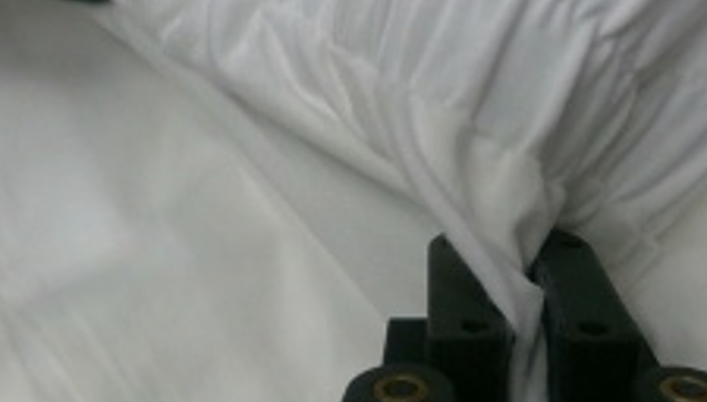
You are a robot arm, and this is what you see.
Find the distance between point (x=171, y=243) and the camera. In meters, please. 0.170 m
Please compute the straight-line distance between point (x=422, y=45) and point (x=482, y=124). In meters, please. 0.014 m
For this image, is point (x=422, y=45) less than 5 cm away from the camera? no
